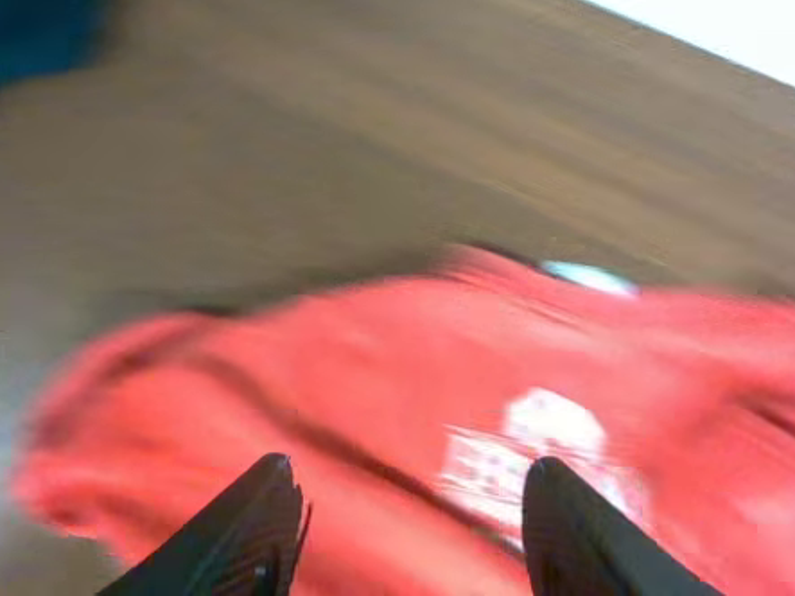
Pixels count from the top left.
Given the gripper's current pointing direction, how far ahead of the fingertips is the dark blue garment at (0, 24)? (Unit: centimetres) 31 centimetres
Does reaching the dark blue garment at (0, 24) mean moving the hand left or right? Left
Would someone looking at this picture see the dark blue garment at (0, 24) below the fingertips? No
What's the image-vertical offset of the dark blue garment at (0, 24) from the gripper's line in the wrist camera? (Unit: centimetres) 6 centimetres up
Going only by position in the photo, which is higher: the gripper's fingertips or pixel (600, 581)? The gripper's fingertips
